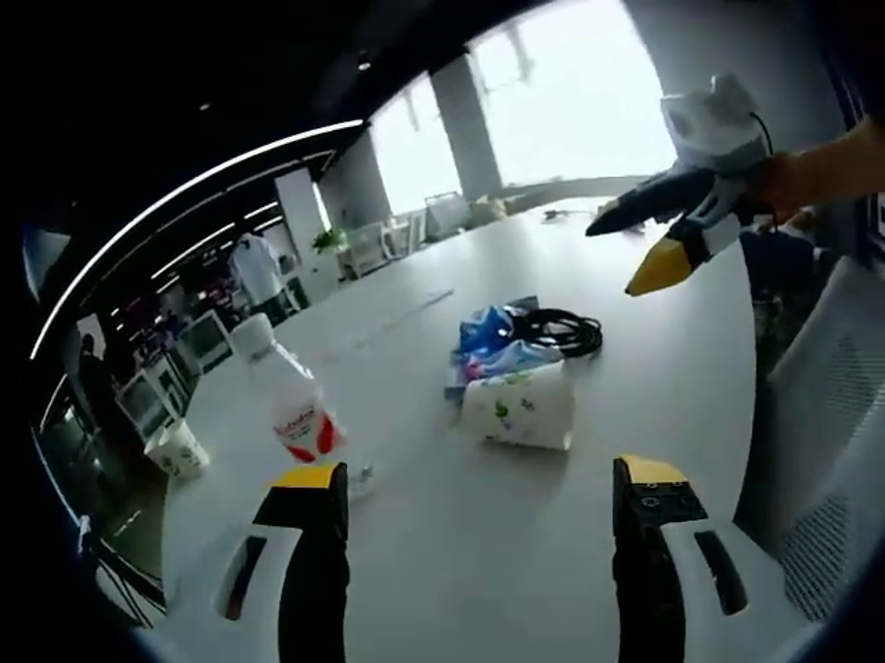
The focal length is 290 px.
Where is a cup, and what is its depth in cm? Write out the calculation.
Pixel: (523, 406)
Edges: (514, 444), (523, 370)
Size in pixels = sqrt((523 - 514)^2 + (444 - 370)^2) = 75 px
Real size ≈ 5.9 cm
Distance from the camera = focal length * real size / size in pixels = 290 * 5.9 / 75 = 22.8 cm
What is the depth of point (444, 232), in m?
2.28
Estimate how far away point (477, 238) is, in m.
1.13
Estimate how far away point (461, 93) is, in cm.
224.3
